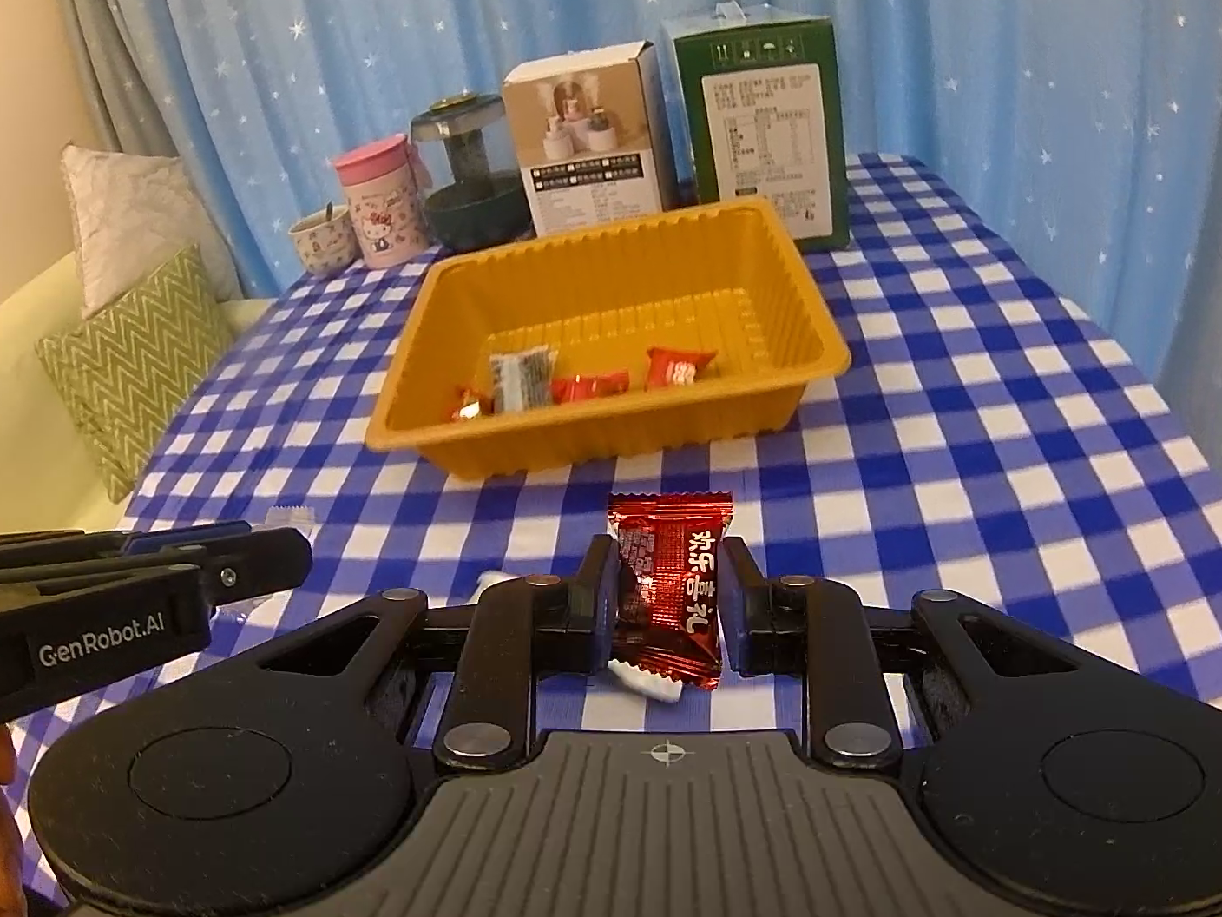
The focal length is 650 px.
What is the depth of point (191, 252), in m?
1.07
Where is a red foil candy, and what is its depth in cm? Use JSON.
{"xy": [670, 534], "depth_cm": 14.7}
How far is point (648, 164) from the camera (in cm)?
58.4
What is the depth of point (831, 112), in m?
0.47
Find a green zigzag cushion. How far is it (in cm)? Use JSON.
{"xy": [130, 366], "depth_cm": 93.3}
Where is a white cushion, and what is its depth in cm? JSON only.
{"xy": [135, 209], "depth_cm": 98.5}
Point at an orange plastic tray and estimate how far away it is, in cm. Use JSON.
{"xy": [719, 280], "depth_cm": 50.2}
